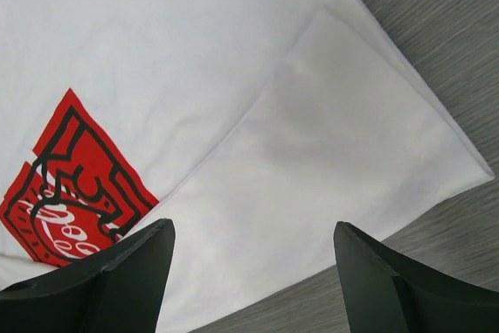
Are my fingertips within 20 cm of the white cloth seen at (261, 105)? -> yes
